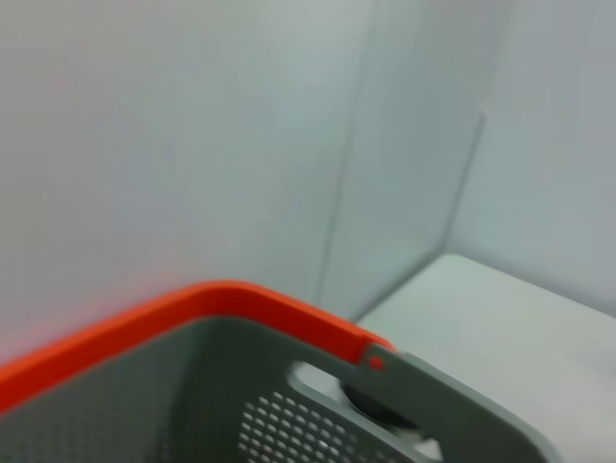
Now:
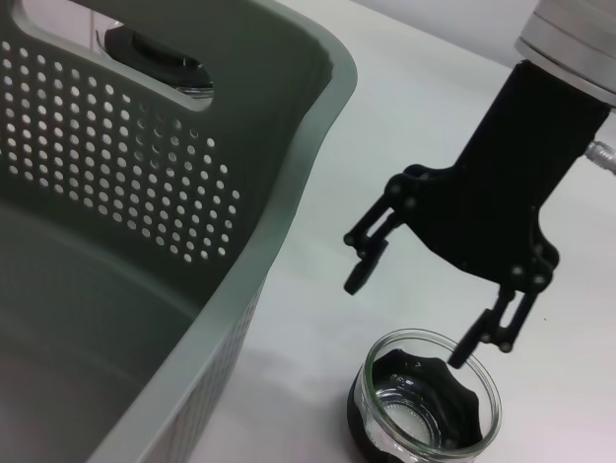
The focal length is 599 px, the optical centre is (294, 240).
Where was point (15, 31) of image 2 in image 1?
[286, 386]
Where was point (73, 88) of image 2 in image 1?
[324, 431]
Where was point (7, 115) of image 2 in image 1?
[267, 439]
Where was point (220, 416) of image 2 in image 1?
out of view
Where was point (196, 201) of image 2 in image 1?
out of view
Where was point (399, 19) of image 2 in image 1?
[567, 296]
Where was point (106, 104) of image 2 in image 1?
[349, 447]
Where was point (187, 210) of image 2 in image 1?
out of view
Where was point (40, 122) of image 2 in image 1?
[292, 449]
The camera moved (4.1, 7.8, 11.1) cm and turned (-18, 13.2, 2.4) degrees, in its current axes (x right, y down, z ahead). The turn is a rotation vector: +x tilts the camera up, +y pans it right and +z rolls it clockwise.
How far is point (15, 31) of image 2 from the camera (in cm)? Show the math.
Same point in image 1: (286, 386)
Lens distortion: small
Corrected for the turn = (286, 386) rotated by (18, -13.2, -2.4) degrees = (148, 199)
Disparity in y = 199 - 31 = 168 px
Pixels from centre = 199 - 240 = -41 px
Depth = (focal length × move down - pixels from centre × move ahead) / disparity = (599 × 7.8 - (-41) × 11.1) / 168 = (4672.2 - (-455.1)) / 168 = 5127.3 / 168 = 30.5 cm
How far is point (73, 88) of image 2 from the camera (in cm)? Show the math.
Same point in image 1: (324, 431)
Lens distortion: small
Corrected for the turn = (324, 431) rotated by (18, -13.2, -2.4) degrees = (189, 239)
Disparity in y = 239 - 88 = 151 px
Pixels from centre = 239 - 240 = -1 px
Depth = (focal length × move down - pixels from centre × move ahead) / disparity = (599 × 7.8 - (-1) × 11.1) / 151 = (4672.2 - (-11.1)) / 151 = 4683.3 / 151 = 31.0 cm
